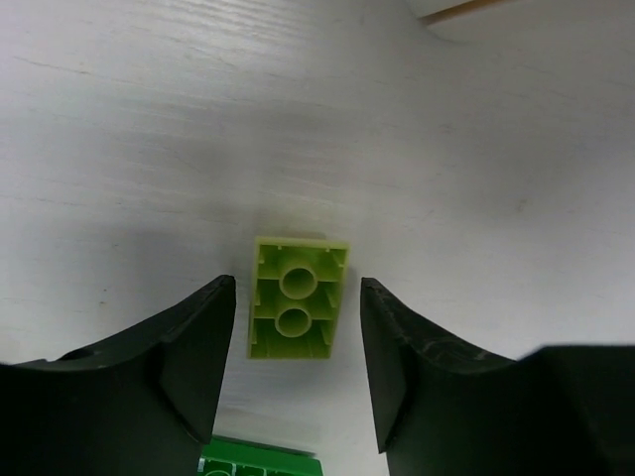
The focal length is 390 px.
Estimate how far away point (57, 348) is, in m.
0.153
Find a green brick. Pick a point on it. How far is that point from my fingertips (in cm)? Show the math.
Where the fingertips would meet: at (295, 285), depth: about 14.9 cm
Green brick: at (299, 272), depth: about 13.7 cm
Forward = object depth - fingertip depth = 13.7 - 14.9 = -1.2 cm
Right of the fingertips: about 0.2 cm
Down from the fingertips: about -0.6 cm
Straight-line distance = sqrt(forward^2 + right^2 + down^2) = sqrt((-1.2)^2 + 0.2^2 + (-0.6)^2) = 1.4 cm
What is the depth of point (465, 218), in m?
0.159
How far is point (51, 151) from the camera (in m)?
0.126
